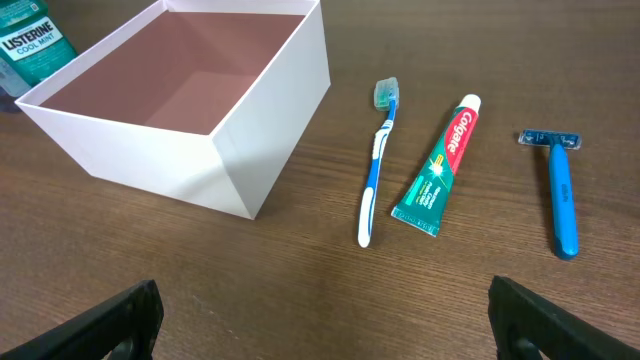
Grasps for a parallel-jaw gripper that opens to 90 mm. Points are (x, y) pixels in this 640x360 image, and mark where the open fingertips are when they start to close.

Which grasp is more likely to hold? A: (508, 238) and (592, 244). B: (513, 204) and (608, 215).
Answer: B

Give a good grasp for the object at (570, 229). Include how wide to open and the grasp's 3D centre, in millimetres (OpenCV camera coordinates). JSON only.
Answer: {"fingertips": [[528, 187], [582, 188]], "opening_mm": 35, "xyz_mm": [176, 7, 237]}

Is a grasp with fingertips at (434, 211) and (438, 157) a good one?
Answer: No

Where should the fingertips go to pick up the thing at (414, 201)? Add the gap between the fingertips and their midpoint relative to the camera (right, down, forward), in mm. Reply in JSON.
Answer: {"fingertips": [[420, 151], [473, 170]], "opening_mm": 44, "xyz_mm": [107, -15, 268]}

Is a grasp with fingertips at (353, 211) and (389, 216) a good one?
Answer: No

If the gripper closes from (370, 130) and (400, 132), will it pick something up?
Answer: Yes

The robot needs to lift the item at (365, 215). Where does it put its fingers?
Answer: [[361, 153], [397, 154]]

